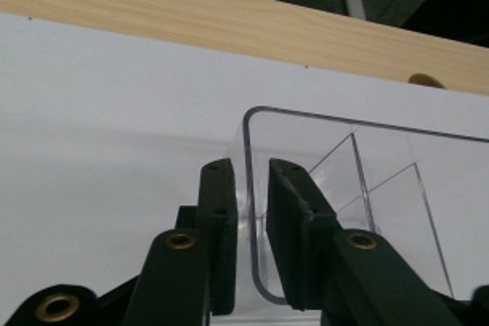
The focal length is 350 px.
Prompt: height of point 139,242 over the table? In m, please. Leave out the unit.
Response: 0.000

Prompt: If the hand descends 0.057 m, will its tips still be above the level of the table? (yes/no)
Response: yes

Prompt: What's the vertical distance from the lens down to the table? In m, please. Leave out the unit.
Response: 0.188

